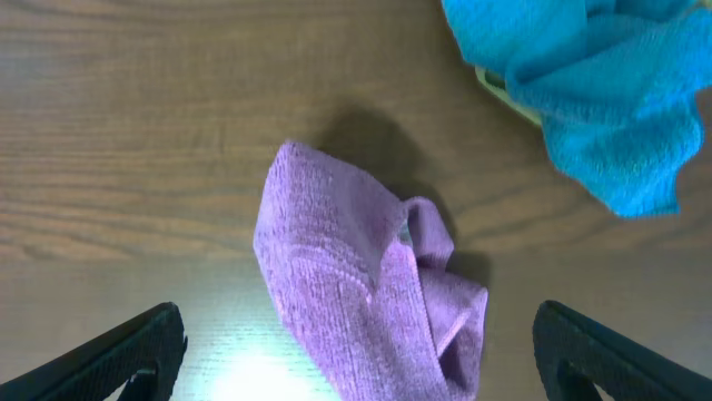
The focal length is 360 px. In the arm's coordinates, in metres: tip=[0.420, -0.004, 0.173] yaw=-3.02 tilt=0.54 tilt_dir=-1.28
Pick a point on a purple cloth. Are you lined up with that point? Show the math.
Purple cloth: pixel (382, 315)
Spot straight below the gripper: (369, 289)
Gap right in the image ≈ 0.004 m
Gap up in the image ≈ -0.025 m
Image right, in the arm's axes = (cos(yaw), sin(yaw)) = (cos(-3.02), sin(-3.02)) = (-0.993, -0.121)
Image up, in the arm's axes = (-sin(yaw), cos(yaw)) = (0.121, -0.993)
Move = gap right · image right + gap up · image up = 0.004 · (-0.993, -0.121) + (-0.025) · (0.121, -0.993) = (-0.007, 0.024) m
Goal = tip + move = (0.420, -0.004) + (-0.007, 0.024) = (0.413, 0.020) m
Distance to move = √((-0.007)² + 0.024²) = 0.025 m
Lined up (within 0.02 m)? 0.025 ≥ 0.02, so no
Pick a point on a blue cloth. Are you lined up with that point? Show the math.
Blue cloth: pixel (602, 61)
Spot straight below the gripper: (369, 289)
Gap right in the image ≈ 0.124 m
Gap up in the image ≈ 0.120 m
Image right, in the arm's axes = (cos(yaw), sin(yaw)) = (cos(-3.02), sin(-3.02)) = (-0.993, -0.121)
Image up, in the arm's axes = (-sin(yaw), cos(yaw)) = (0.121, -0.993)
Move = gap right · image right + gap up · image up = 0.124 · (-0.993, -0.121) + 0.120 · (0.121, -0.993) = (-0.109, -0.134) m
Goal = tip + move = (0.420, -0.004) + (-0.109, -0.134) = (0.311, -0.138) m
Distance to move = √((-0.109)² + (-0.134)²) = 0.173 m
Lined up (within 0.02 m)? 0.173 ≥ 0.02, so no
